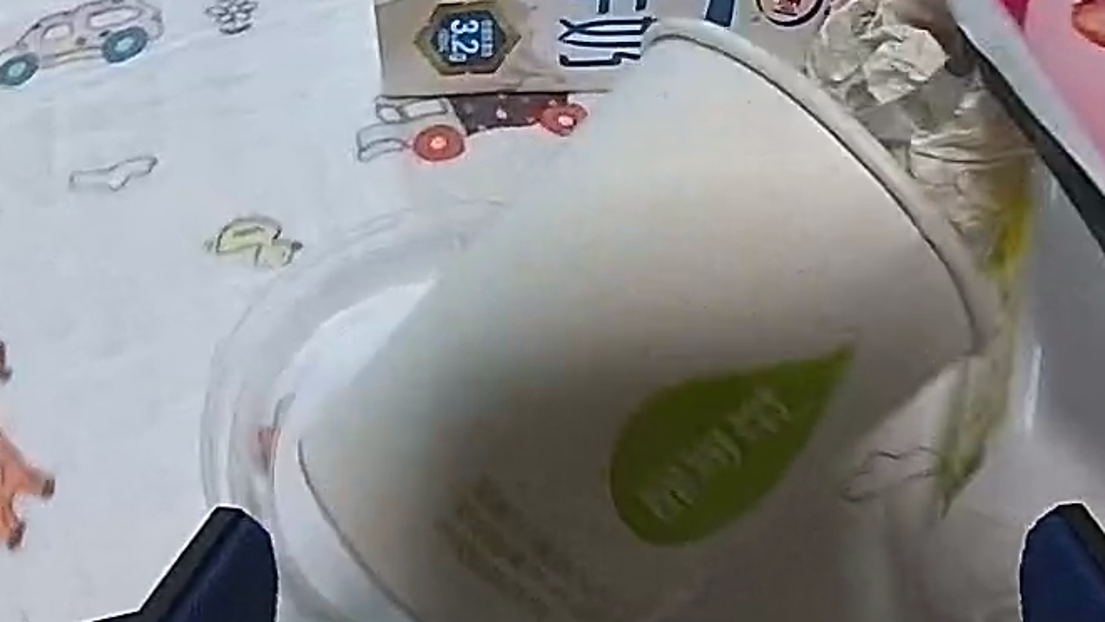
### If the pink snack bag located at column 1094, row 25 were nudged away from the picture's centre line, which way would it travel, left or right?
right

### For the white paper cup located at column 723, row 283 to come late in a sideways sweep across the picture, which side should the sweep start on, left or right?
left

